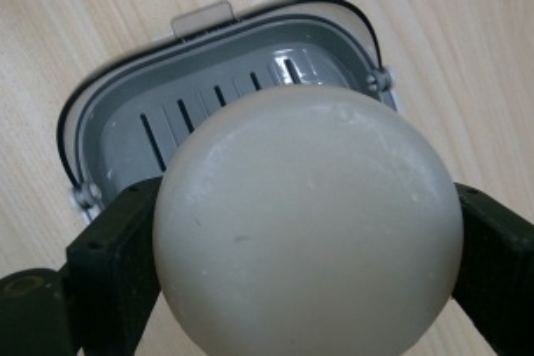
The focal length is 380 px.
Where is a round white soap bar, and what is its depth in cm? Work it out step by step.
Pixel: (309, 235)
Edge pixels: (154, 236), (461, 236)
Apparent size = 461 - 154 = 307 px
Real size ~ 5.8 cm
Distance from the camera = focal length * real size / apparent size = 380 * 5.8 / 307 = 7.2 cm
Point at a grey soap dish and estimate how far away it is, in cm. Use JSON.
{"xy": [300, 41], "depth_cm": 15.9}
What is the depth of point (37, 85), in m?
0.173
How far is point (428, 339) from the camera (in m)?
0.226
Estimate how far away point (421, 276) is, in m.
0.070
